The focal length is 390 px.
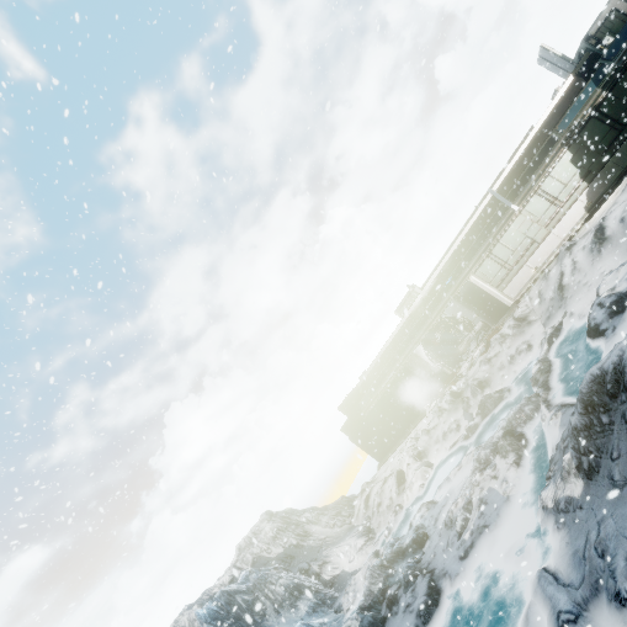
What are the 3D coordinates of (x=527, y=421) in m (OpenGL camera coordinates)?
(6.78, -3.43, -11.68)

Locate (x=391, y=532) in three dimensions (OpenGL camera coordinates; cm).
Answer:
(367, -1019, -1724)

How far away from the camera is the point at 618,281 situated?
12472 millimetres

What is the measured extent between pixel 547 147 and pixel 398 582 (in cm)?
2491

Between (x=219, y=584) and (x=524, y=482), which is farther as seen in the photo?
(x=219, y=584)

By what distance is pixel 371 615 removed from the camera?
10879mm

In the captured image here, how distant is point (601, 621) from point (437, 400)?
1749 cm

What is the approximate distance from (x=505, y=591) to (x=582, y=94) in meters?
20.6

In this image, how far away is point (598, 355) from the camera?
11.0 m

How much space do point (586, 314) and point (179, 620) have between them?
88.6ft

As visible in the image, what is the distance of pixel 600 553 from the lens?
564 centimetres

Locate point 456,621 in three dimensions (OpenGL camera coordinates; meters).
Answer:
(3.45, -7.38, -8.63)

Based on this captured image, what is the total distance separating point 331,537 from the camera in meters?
22.9

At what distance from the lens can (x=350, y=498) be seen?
27177 mm

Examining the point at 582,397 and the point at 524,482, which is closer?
the point at 582,397

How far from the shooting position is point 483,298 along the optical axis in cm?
2121

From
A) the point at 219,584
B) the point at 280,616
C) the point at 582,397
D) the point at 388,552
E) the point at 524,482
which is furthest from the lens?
the point at 219,584

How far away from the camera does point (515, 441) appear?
11.0 metres

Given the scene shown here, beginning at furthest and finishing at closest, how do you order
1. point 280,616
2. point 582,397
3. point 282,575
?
point 282,575, point 280,616, point 582,397

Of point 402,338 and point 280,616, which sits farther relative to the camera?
point 402,338

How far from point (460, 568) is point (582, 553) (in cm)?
435

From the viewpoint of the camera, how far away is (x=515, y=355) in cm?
1654

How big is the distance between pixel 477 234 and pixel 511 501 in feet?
54.1
